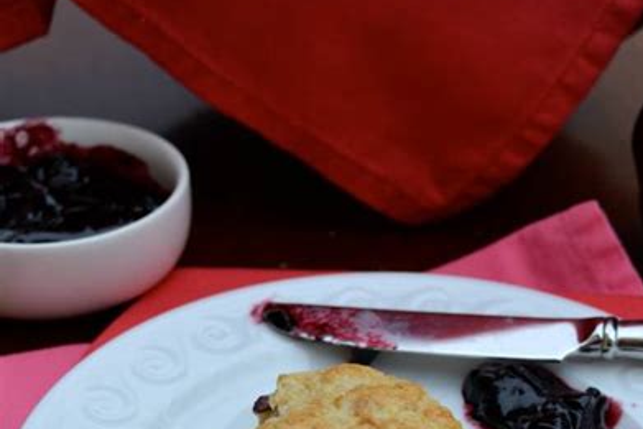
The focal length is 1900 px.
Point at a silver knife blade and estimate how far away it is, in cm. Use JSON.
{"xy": [434, 331], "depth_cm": 57.4}
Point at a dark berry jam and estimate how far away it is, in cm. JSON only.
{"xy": [548, 423], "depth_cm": 53.5}
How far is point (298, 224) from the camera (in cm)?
67.7
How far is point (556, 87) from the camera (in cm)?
65.2
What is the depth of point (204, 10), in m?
0.640
